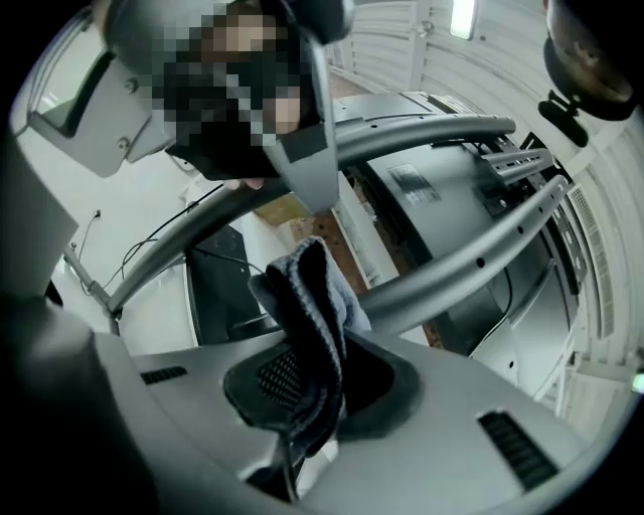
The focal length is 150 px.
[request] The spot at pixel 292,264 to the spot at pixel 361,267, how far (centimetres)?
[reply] Approx. 100.3 centimetres.
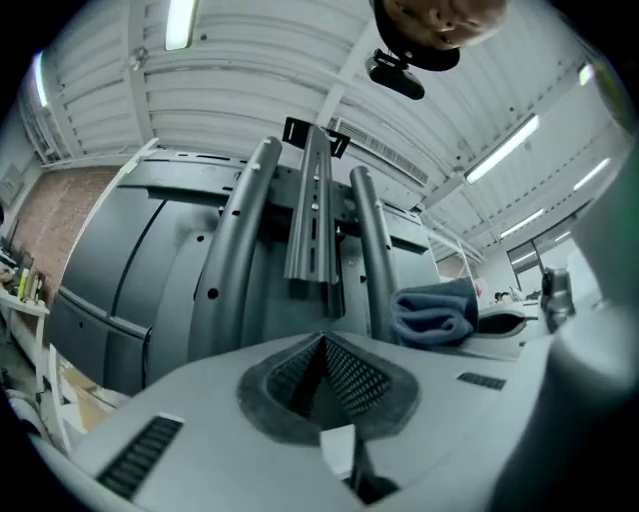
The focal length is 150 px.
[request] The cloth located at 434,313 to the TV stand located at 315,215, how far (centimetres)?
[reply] Approx. 22.2 centimetres.
